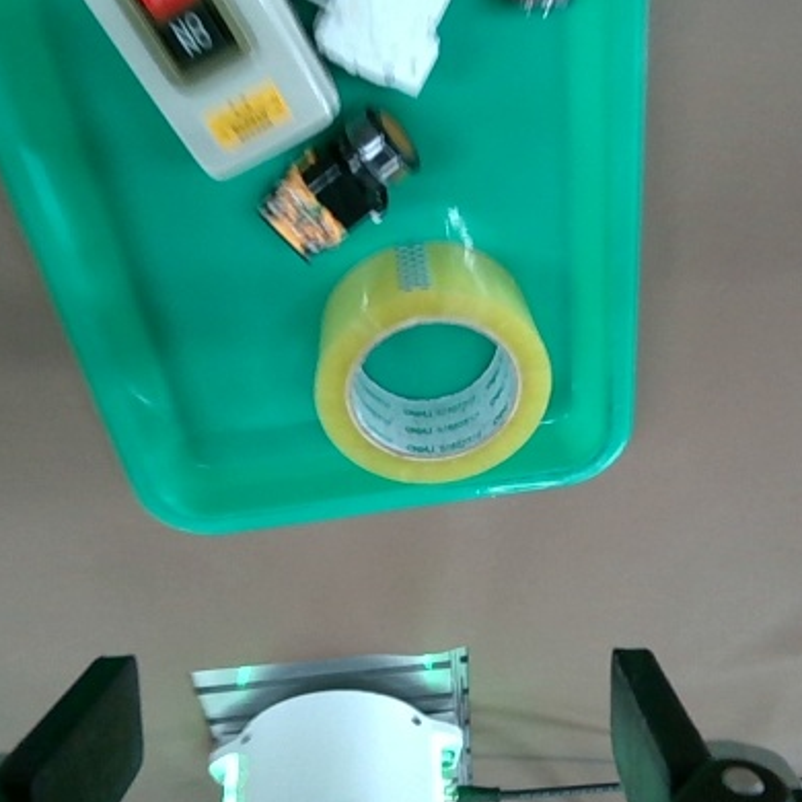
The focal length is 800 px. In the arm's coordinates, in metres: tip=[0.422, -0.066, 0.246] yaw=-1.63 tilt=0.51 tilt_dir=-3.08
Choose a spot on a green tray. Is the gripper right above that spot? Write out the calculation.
Green tray: at (188, 307)
Spot straight below the gripper: (368, 227)
Gap right in the picture ~ -0.091 m
Gap up in the picture ~ -0.049 m
Picture right, in the arm's axes = (cos(yaw), sin(yaw)) = (cos(-1.63), sin(-1.63)) = (-0.059, -0.998)
Picture up, in the arm's axes = (-sin(yaw), cos(yaw)) = (0.998, -0.059)
Move = gap right * picture right + gap up * picture up = -0.091 * (-0.059, -0.998) + (-0.049) * (0.998, -0.059) = (-0.044, 0.094) m
New position = tip + move = (0.422, -0.066) + (-0.044, 0.094) = (0.378, 0.028) m
Distance to move = sqrt((-0.044)**2 + 0.094**2) = 0.104 m
Lined up (within 0.02 m)? 0.104 >= 0.02, so no
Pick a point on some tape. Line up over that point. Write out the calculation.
Tape: at (408, 439)
Spot straight below the gripper: (368, 227)
Gap right in the picture ~ 0.014 m
Gap up in the picture ~ -0.112 m
Picture right, in the arm's axes = (cos(yaw), sin(yaw)) = (cos(-1.63), sin(-1.63)) = (-0.059, -0.998)
Picture up, in the arm's axes = (-sin(yaw), cos(yaw)) = (0.998, -0.059)
Move = gap right * picture right + gap up * picture up = 0.014 * (-0.059, -0.998) + (-0.112) * (0.998, -0.059) = (-0.113, -0.007) m
New position = tip + move = (0.422, -0.066) + (-0.113, -0.007) = (0.309, -0.073) m
Distance to move = sqrt((-0.113)**2 + (-0.007)**2) = 0.113 m
Lined up before the move (within 0.02 m)? 0.113 >= 0.02, so no
